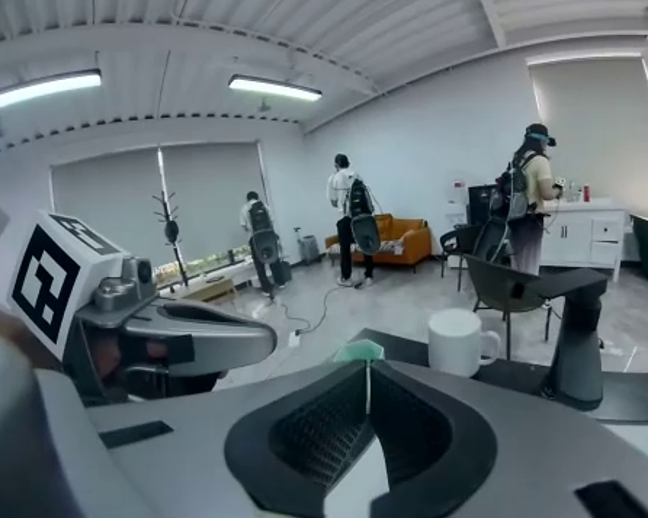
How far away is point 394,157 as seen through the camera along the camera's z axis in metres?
2.984

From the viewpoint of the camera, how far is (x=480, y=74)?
68.77 inches

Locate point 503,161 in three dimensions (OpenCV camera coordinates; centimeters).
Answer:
(208.6, -118.2, 191.2)

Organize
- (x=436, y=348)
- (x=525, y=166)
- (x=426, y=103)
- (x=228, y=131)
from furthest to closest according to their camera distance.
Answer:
(x=228, y=131) > (x=426, y=103) > (x=525, y=166) > (x=436, y=348)

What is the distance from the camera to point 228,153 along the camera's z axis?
3.535 meters

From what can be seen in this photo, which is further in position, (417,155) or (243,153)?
(243,153)

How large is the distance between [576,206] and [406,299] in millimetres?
1978

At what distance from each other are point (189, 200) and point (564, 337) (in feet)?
13.537

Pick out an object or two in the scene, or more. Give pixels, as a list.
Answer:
- wide window (211, 205)

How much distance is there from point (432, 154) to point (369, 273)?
6.097 feet

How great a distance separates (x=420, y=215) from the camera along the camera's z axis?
2.956 metres

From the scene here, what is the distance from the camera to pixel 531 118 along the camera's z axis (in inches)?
59.46

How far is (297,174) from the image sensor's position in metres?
4.186

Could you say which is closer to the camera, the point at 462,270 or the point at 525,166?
the point at 525,166

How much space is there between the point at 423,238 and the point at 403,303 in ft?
4.068

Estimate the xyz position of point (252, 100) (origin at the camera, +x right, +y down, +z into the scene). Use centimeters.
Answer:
(-119.6, -236.8, 293.3)

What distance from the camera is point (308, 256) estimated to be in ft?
13.677

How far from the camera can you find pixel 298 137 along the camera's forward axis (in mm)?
4097
